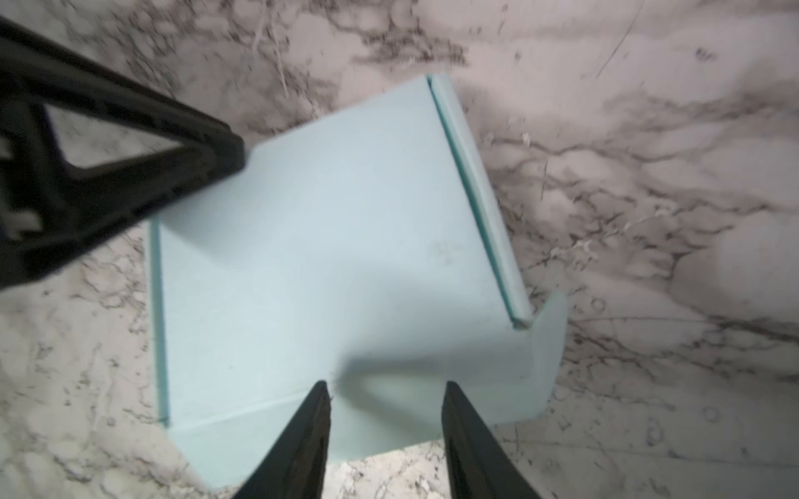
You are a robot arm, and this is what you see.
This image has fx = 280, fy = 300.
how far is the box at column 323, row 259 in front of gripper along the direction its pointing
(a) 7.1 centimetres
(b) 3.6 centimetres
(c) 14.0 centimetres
b
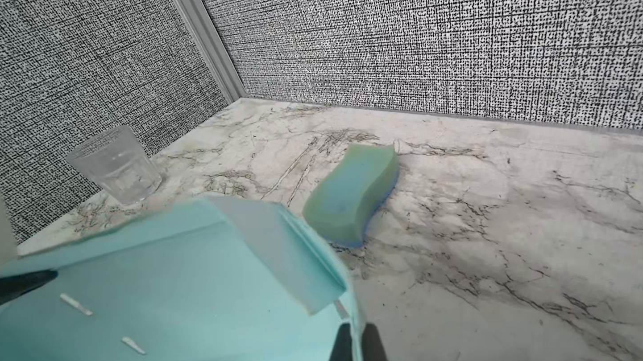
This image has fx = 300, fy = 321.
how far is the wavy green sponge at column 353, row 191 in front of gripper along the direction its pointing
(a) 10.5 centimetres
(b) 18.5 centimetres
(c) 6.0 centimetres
b
